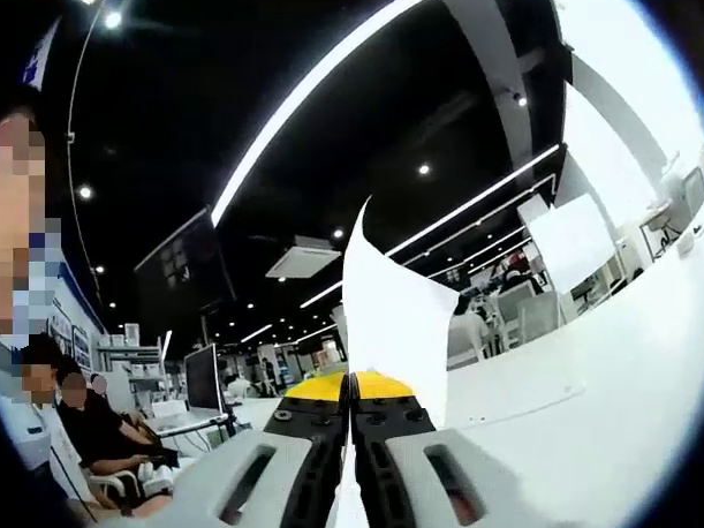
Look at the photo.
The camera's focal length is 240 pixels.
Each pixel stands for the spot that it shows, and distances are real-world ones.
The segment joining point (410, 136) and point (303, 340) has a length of 15.4 ft.
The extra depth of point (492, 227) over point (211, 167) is 10.8 ft.
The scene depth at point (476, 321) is 7.0 ft.
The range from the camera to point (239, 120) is 5.8 ft.
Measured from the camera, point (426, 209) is 12.9 ft away.
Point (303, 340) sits 17.6 ft from the camera.
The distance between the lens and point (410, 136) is 8.1 ft.
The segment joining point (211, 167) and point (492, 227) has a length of 19.6 ft.
